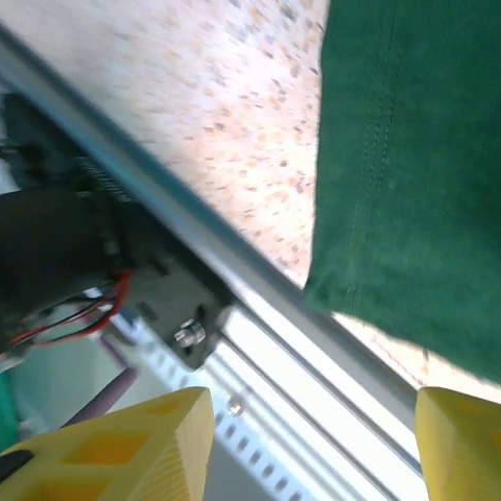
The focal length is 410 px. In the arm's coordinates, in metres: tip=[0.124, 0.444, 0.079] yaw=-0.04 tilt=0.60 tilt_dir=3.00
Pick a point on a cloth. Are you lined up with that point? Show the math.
Cloth: pixel (478, 195)
Where the gripper would land if lowered vertically: (416, 293)
Error right in the picture ≈ 0.016 m
Error up in the picture ≈ 0.037 m
Picture right, in the arm's axes = (cos(yaw), sin(yaw)) = (cos(-0.04), sin(-0.04)) = (0.999, -0.040)
Picture up, in the arm's axes = (-sin(yaw), cos(yaw)) = (0.040, 0.999)
Move = error right * picture right + error up * picture up = 0.016 * (0.999, -0.040) + 0.037 * (0.040, 0.999) = (0.017, 0.036) m
Goal = tip + move = (0.124, 0.444) + (0.017, 0.036) = (0.141, 0.480) m
Length of the move = sqrt(0.017^2 + 0.036^2) = 0.040 m
Lined up (within 0.02 m)? 0.040 >= 0.02, so no
